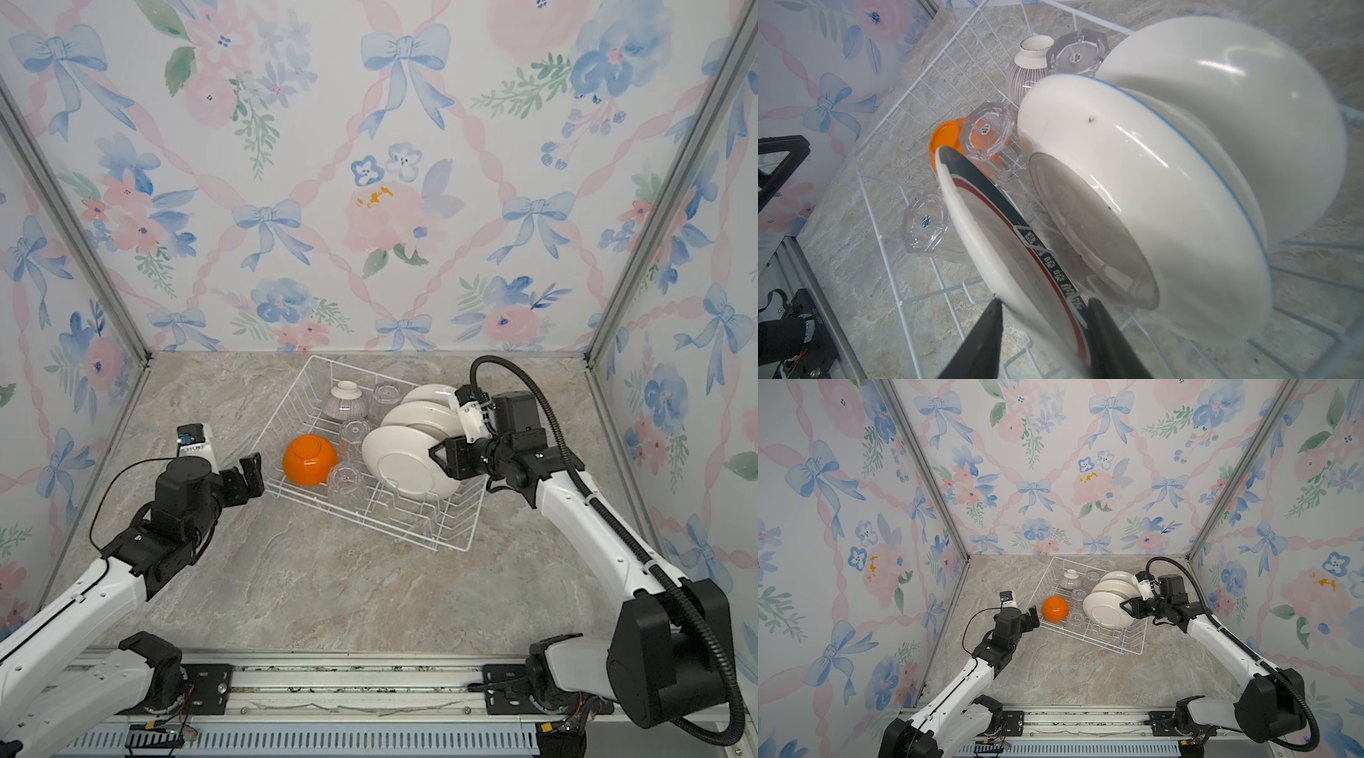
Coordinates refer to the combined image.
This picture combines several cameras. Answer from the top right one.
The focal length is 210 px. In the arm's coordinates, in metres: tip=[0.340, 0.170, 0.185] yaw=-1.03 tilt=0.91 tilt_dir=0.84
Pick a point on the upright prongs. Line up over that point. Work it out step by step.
Upright prongs: at (969, 291)
Going straight down, the gripper lands at: (1042, 310)
Error right in the image ≈ -0.179 m
Error up in the image ≈ 0.003 m
Image right, in the arm's axes = (cos(yaw), sin(yaw)) = (cos(-1.03), sin(-1.03)) = (0.515, -0.857)
Image up, in the arm's axes = (-sin(yaw), cos(yaw)) = (0.857, 0.515)
Move = error right × image right + error up × image up = -0.179 × (0.515, -0.857) + 0.003 × (0.857, 0.515) = (-0.090, 0.155) m
Target = tip + move = (0.340, 0.170) + (-0.090, 0.155) = (0.250, 0.325) m
Distance to move = √((-0.090)² + 0.155²) = 0.179 m
Lined up before the move (within 0.02 m)? 0.179 ≥ 0.02, so no
